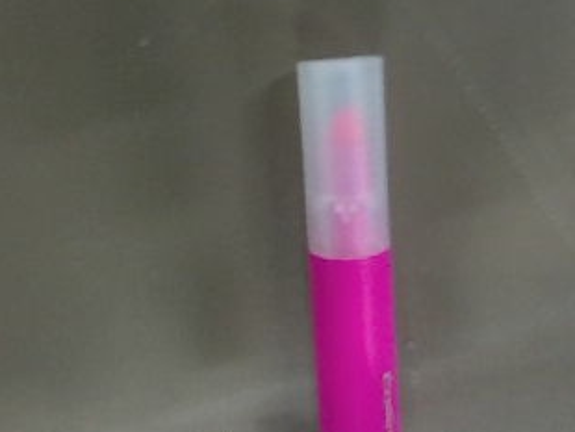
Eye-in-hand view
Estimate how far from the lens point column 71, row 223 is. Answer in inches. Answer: approx. 7.0 inches
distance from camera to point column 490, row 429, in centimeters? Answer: approx. 19.1 centimeters
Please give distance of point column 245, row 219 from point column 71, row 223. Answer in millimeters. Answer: approx. 36 millimeters
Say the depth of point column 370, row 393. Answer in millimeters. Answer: approx. 167 millimeters
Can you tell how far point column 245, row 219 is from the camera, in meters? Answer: approx. 0.179 meters
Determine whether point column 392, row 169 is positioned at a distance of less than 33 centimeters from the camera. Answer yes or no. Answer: yes
